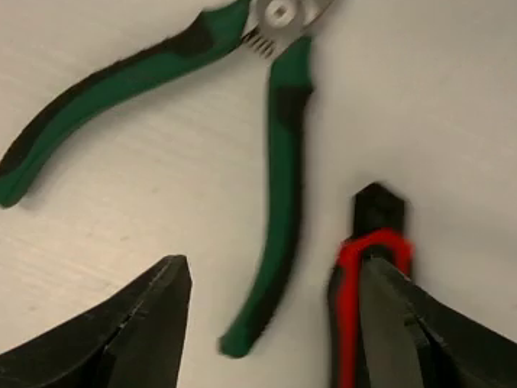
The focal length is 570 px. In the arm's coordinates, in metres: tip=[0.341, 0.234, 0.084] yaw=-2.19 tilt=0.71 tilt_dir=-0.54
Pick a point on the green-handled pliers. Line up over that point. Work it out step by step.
Green-handled pliers: at (271, 19)
Where the gripper would land: (286, 220)
Gap right in the image: about -0.005 m
Gap up in the image: about 0.073 m
Image right, in the arm's axes = (cos(yaw), sin(yaw)) = (cos(-2.19), sin(-2.19)) = (-0.580, -0.814)
Image up, in the arm's axes = (-sin(yaw), cos(yaw)) = (0.814, -0.580)
Move = gap right * image right + gap up * image up = -0.005 * (-0.580, -0.814) + 0.073 * (0.814, -0.580) = (0.062, -0.038) m
Target = tip + move = (0.341, 0.234) + (0.062, -0.038) = (0.403, 0.196) m
Length of the move = sqrt(0.062^2 + (-0.038)^2) = 0.073 m
Lined up before moving (within 0.02 m)? 0.073 >= 0.02, so no
